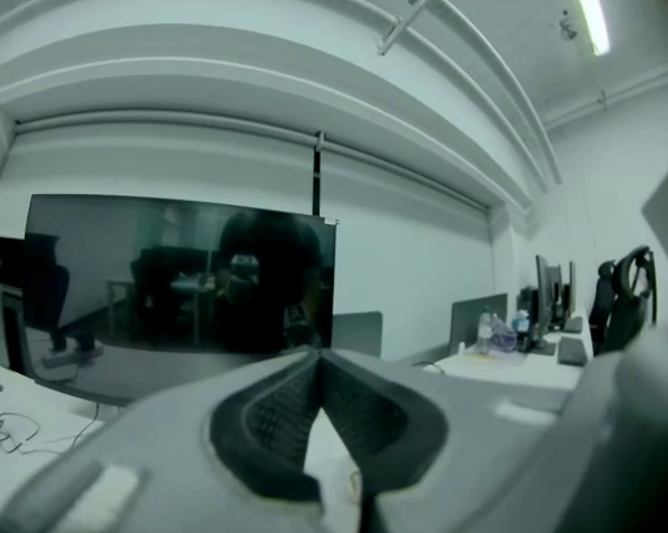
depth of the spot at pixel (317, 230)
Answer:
12.1 in.
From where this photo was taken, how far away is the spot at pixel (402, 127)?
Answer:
28.2 in.
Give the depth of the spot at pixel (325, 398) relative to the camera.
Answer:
4.0 in.
